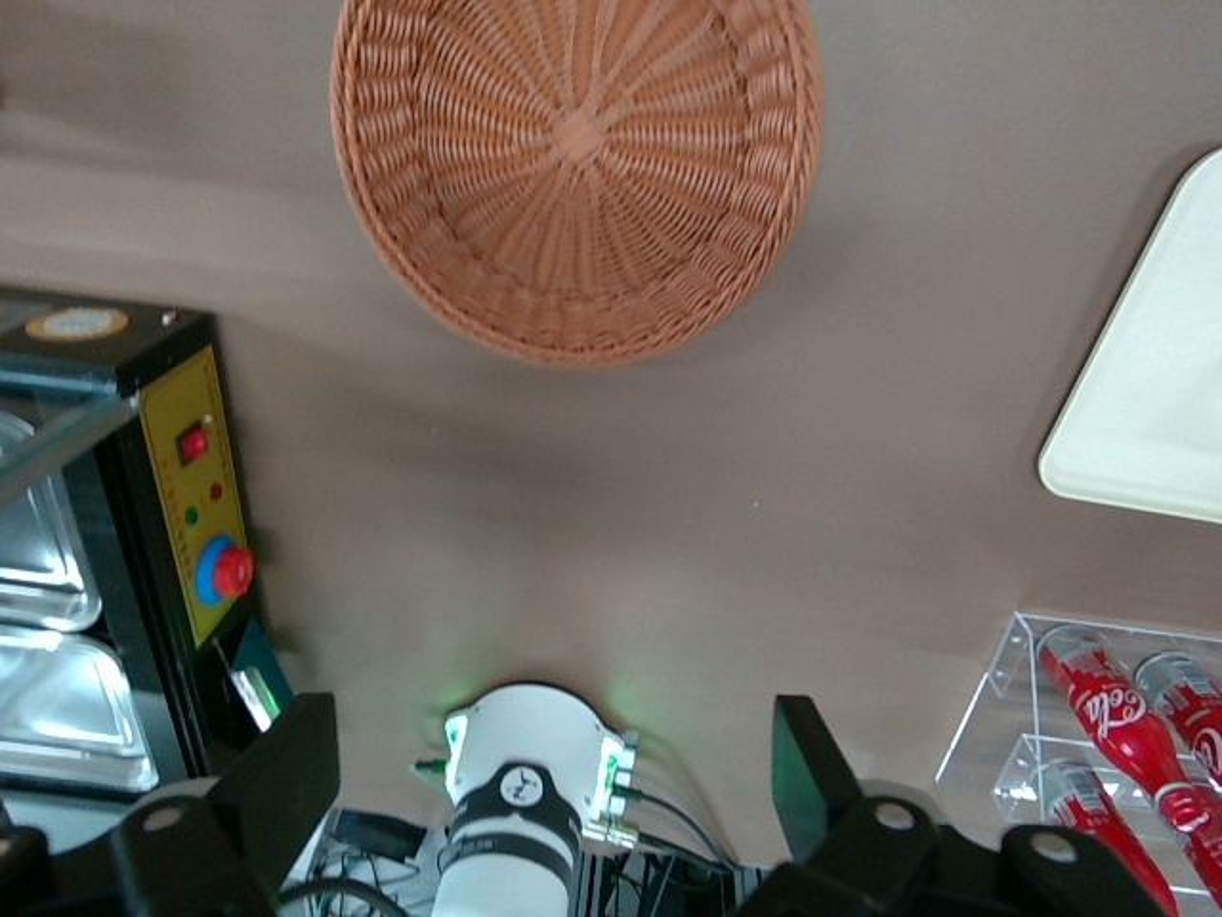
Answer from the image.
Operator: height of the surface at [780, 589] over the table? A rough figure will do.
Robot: around 0 centimetres
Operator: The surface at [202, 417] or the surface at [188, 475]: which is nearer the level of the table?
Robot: the surface at [202, 417]
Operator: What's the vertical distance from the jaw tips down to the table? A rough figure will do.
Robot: around 42 centimetres
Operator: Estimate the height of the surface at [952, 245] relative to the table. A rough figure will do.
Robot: around 0 centimetres
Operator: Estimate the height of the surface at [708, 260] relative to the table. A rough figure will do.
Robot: around 3 centimetres
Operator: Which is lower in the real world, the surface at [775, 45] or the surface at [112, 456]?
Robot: the surface at [775, 45]
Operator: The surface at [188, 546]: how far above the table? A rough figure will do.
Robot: around 9 centimetres
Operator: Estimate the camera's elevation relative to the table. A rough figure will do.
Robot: around 54 centimetres
